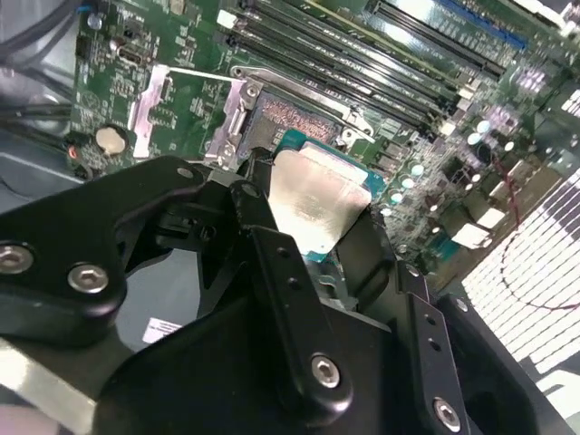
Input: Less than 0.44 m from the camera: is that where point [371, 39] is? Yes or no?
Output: yes
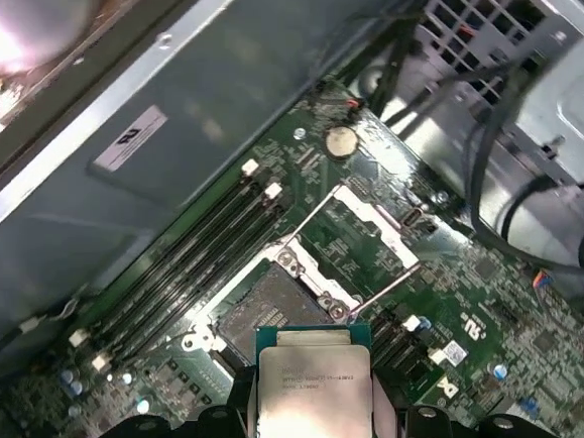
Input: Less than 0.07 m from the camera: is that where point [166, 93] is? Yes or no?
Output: no
